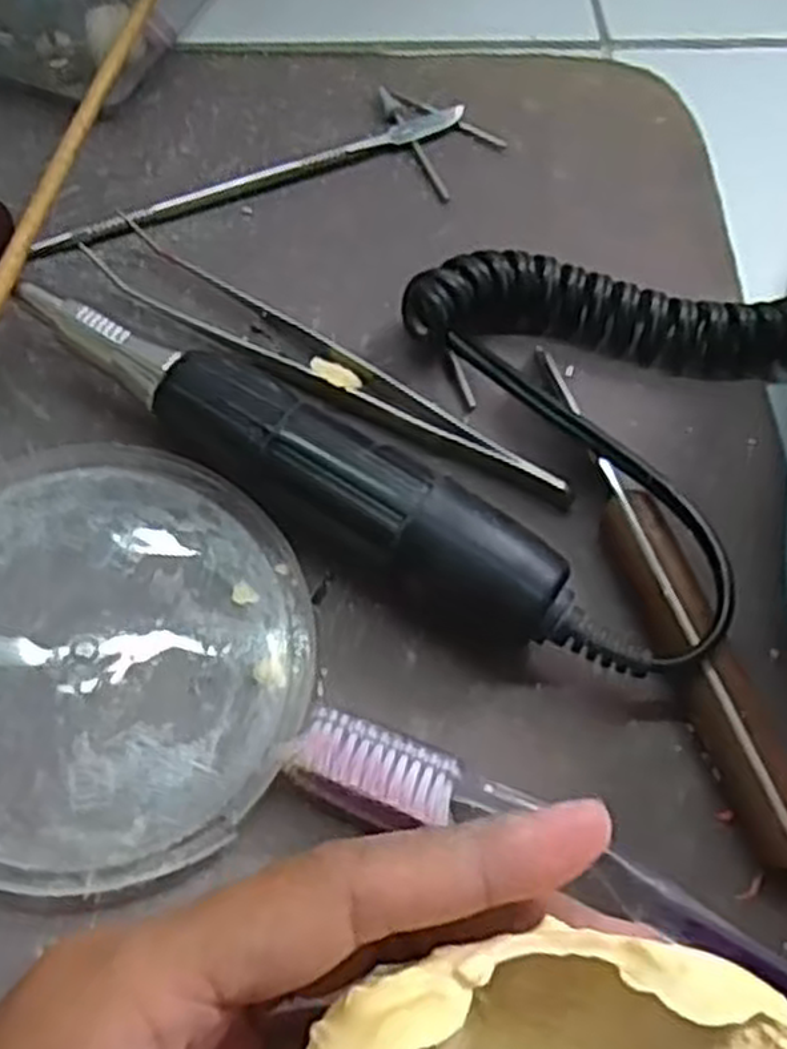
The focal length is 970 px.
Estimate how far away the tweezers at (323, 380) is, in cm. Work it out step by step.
Edges: (121, 223), (572, 497)
Real span across the view ≈ 14.2 cm
Apparent span = √((572 - 121)² + (497 - 223)²) = 528 px
Distance = focal length × real span / apparent span = 970 × 14.2 / 528 = 26.1 cm
